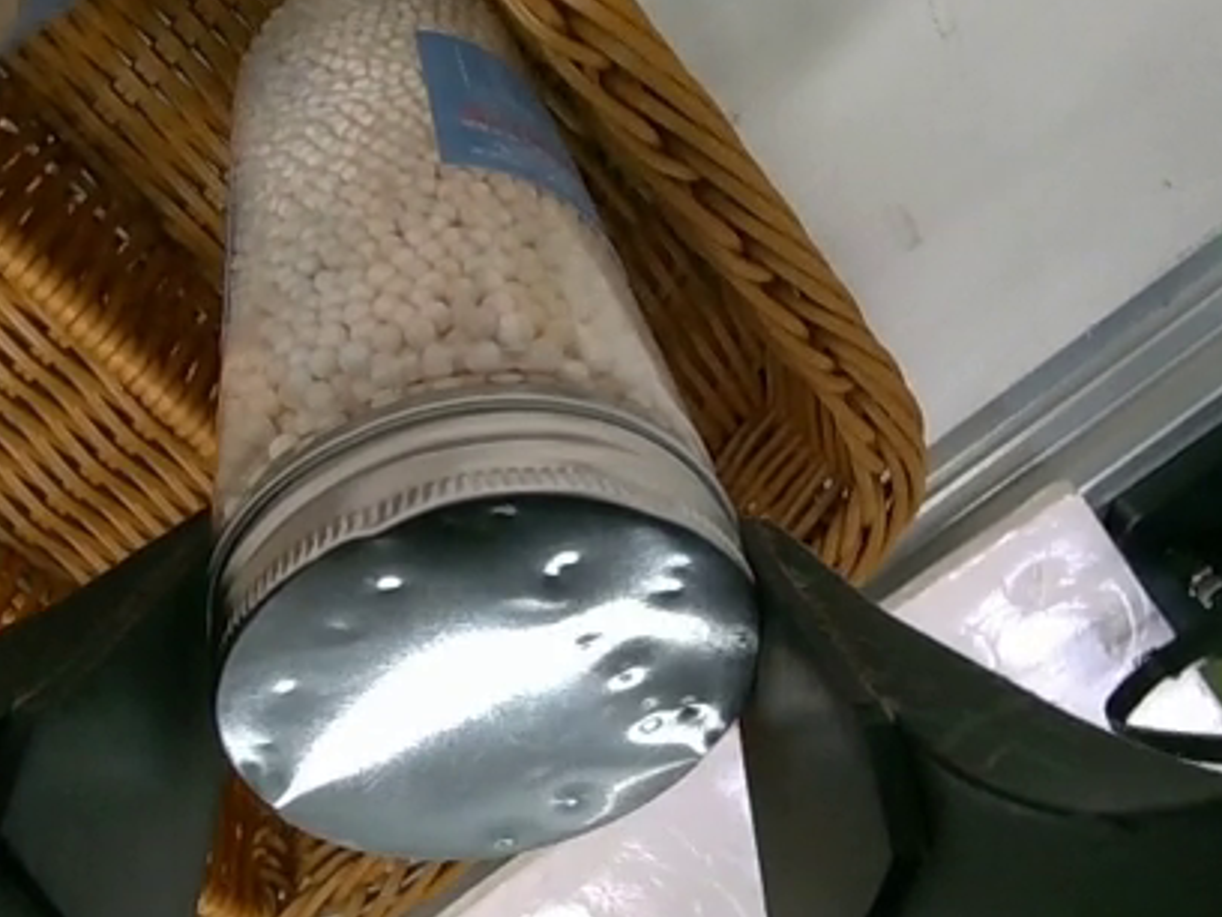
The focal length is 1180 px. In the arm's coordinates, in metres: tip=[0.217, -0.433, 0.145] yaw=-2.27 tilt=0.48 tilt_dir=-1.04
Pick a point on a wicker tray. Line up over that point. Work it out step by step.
Wicker tray: at (765, 310)
Going straight down, the gripper lands at: (489, 539)
Gap right in the image ≈ 0.059 m
Gap up in the image ≈ 0.004 m
Image right, in the arm's axes = (cos(yaw), sin(yaw)) = (cos(-2.27), sin(-2.27)) = (-0.644, -0.765)
Image up, in the arm's axes = (-sin(yaw), cos(yaw)) = (0.765, -0.644)
Move = gap right × image right + gap up × image up = 0.059 × (-0.644, -0.765) + 0.004 × (0.765, -0.644) = (-0.035, -0.048) m
Goal = tip + move = (0.217, -0.433) + (-0.035, -0.048) = (0.182, -0.481) m
Distance to move = √((-0.035)² + (-0.048)²) = 0.059 m
Already lined up (within 0.02 m)? 0.059 ≥ 0.02, so no
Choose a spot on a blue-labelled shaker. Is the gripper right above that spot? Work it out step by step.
Blue-labelled shaker: at (447, 277)
Going straight down, the gripper lands at: (489, 539)
Gap right in the image ≈ -0.004 m
Gap up in the image ≈ 0.034 m
Image right, in the arm's axes = (cos(yaw), sin(yaw)) = (cos(-2.27), sin(-2.27)) = (-0.644, -0.765)
Image up, in the arm's axes = (-sin(yaw), cos(yaw)) = (0.765, -0.644)
Move = gap right × image right + gap up × image up = -0.004 × (-0.644, -0.765) + 0.034 × (0.765, -0.644) = (0.029, -0.019) m
Goal = tip + move = (0.217, -0.433) + (0.029, -0.019) = (0.246, -0.452) m
Distance to move = √(0.029² + (-0.019)²) = 0.035 m
Lined up (within 0.02 m)? 0.035 ≥ 0.02, so no
